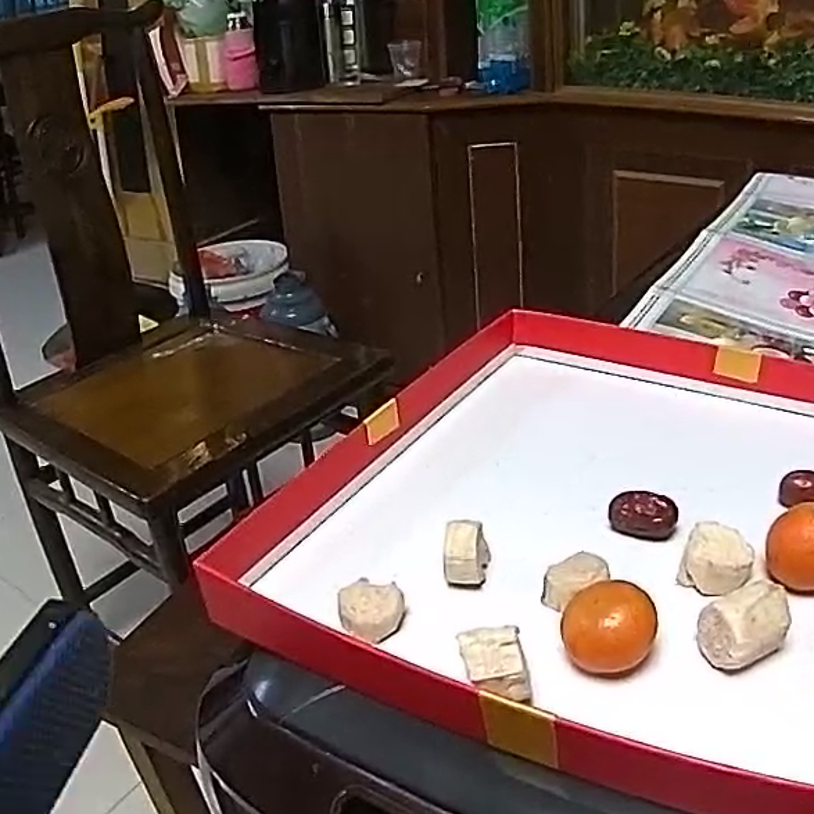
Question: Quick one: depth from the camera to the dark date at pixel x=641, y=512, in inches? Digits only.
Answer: 13.1

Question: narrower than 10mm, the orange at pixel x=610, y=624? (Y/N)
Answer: N.

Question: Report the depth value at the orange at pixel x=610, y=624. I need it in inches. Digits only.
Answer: 10.5

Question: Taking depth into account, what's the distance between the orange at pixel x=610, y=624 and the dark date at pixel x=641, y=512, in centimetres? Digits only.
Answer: 7.5

